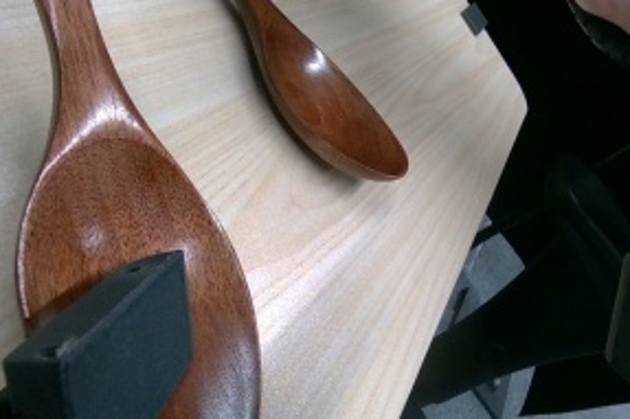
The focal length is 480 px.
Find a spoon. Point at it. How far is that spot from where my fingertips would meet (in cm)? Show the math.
Where the fingertips would meet: pixel (398, 273), depth ≈ 11.4 cm
Spoon: pixel (117, 211), depth ≈ 8.3 cm
Forward = object depth − fingertip depth = 8.3 − 11.4 = -3.1 cm
Right of the fingertips ≈ -5.2 cm
Down from the fingertips ≈ -1.3 cm
Total distance = √(forward² + right² + down²) = √((-3.1)² + (-5.2)² + (-1.3)²) = 6.2 cm
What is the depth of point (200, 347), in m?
0.089
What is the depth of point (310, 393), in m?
0.123
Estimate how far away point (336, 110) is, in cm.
15.8
